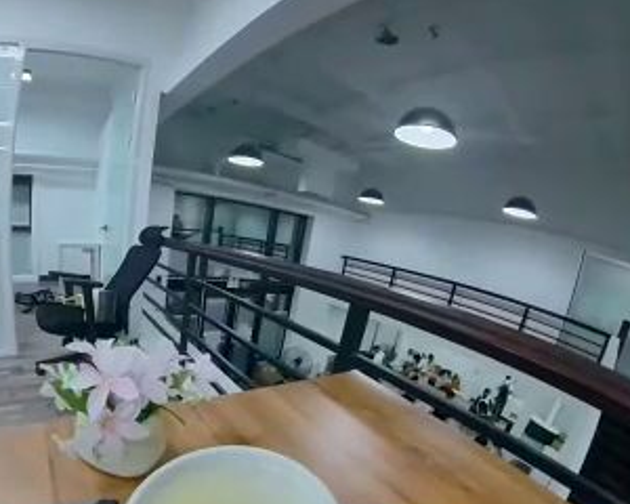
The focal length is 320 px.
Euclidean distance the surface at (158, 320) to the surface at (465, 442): 283 centimetres.
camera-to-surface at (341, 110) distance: 543 centimetres.
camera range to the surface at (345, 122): 589 centimetres.
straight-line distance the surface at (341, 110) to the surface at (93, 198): 423 centimetres.
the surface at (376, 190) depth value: 711 centimetres.
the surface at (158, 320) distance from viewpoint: 273 centimetres.
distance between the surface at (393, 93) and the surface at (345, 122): 133 centimetres.
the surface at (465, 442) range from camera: 57 centimetres.
